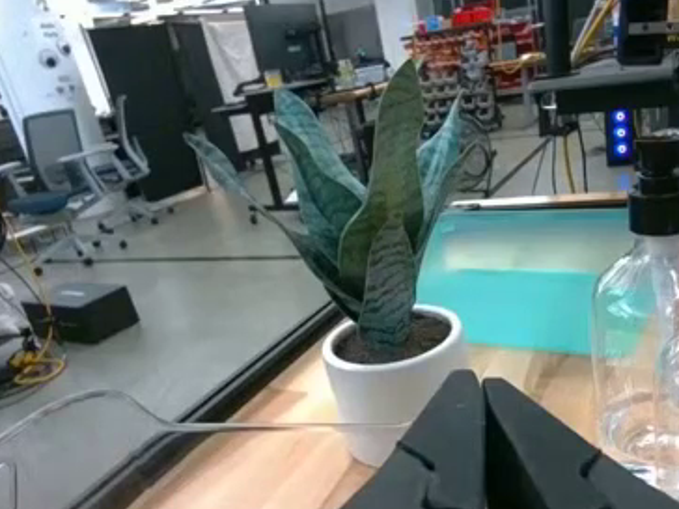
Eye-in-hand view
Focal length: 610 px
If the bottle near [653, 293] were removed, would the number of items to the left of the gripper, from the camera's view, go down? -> no
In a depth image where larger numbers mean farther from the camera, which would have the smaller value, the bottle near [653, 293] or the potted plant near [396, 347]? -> the bottle
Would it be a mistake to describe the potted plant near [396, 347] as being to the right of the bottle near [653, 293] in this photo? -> yes
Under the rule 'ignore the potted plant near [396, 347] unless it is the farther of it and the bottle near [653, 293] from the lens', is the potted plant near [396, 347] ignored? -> no
